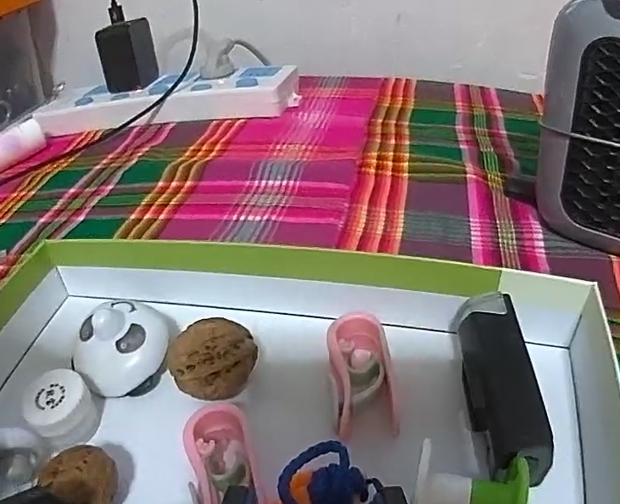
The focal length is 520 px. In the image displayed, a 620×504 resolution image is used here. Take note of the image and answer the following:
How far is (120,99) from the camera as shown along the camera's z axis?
44.0cm

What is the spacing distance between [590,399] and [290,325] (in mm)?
121

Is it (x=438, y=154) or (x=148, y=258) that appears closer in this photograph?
(x=148, y=258)

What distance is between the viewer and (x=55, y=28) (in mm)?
579

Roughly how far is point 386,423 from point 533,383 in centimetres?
5.3

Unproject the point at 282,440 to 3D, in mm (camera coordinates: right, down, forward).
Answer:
(-10, 63, 168)

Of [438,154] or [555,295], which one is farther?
[438,154]

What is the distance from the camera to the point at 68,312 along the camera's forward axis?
23.3 centimetres

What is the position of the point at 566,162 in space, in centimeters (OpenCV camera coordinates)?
(12.2, -4.8, 22.9)

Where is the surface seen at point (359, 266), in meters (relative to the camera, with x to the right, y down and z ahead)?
(0.018, 0.005, 0.196)

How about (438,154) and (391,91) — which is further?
(391,91)

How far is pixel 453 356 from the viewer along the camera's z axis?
0.192 m

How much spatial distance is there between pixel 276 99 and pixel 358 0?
0.622 feet

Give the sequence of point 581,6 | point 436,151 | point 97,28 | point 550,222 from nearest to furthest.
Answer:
point 581,6 → point 550,222 → point 436,151 → point 97,28

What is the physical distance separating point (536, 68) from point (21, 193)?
0.497 meters

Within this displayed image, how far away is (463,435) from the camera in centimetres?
16.4

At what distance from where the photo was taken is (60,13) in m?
0.566

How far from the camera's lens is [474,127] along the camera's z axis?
389 millimetres

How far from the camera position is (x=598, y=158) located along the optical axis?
0.219 metres

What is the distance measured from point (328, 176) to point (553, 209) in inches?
5.35

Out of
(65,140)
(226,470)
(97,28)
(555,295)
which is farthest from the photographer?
(97,28)

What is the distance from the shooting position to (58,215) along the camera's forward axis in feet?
1.058

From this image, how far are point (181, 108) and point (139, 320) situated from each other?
283mm
